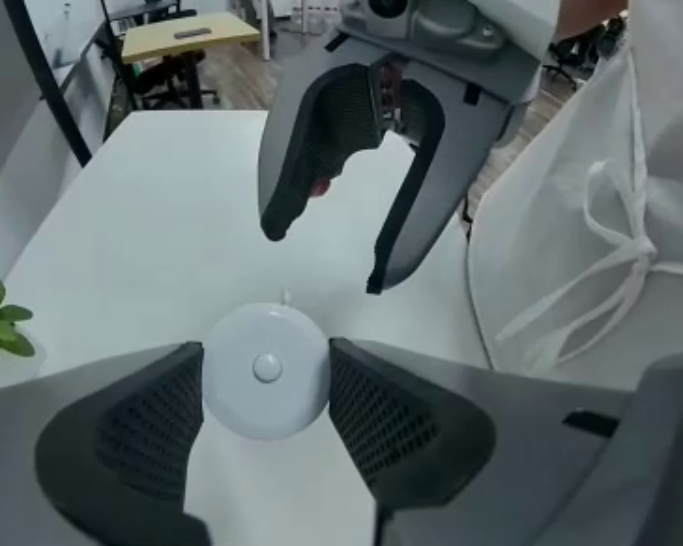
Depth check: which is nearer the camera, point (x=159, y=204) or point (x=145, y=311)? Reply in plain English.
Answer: Going with point (x=145, y=311).
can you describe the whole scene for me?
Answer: a grey gripper with dark textured pads is holding a round white object with a button in the middle over a white table. another similar gripper is open above it, and there's white fabric tied in a bow on the right. some green leaves show at the left edge, with a yellowish table and chairs in the background.
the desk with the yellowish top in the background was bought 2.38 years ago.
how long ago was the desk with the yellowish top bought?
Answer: it was bought 2.38 years ago.
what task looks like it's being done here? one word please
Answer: gripping
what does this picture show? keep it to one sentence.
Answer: two grey grippers over a white table, with the nearer one holding a round white object.
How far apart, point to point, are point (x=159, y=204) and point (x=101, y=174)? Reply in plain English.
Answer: Close to 14.8 cm.
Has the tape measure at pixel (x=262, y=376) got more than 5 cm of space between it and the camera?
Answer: yep
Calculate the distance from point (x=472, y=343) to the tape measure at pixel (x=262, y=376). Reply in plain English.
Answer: Somewhere around 27.1 cm.
